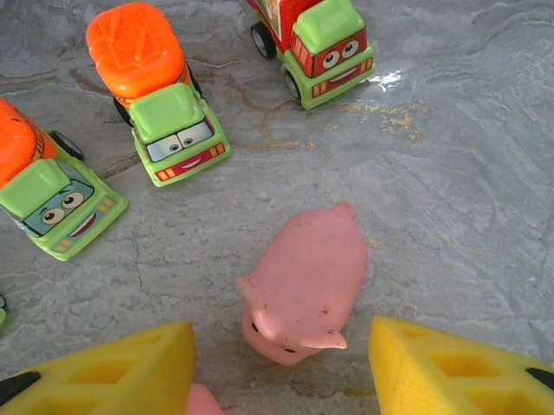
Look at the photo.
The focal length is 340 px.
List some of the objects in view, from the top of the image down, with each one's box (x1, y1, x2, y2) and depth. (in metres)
green orange toy truck: [248, 0, 375, 109], 0.104 m
green orange toy truck: [87, 2, 231, 187], 0.096 m
green orange toy truck: [0, 99, 127, 261], 0.099 m
pink toy pig: [236, 201, 369, 366], 0.089 m

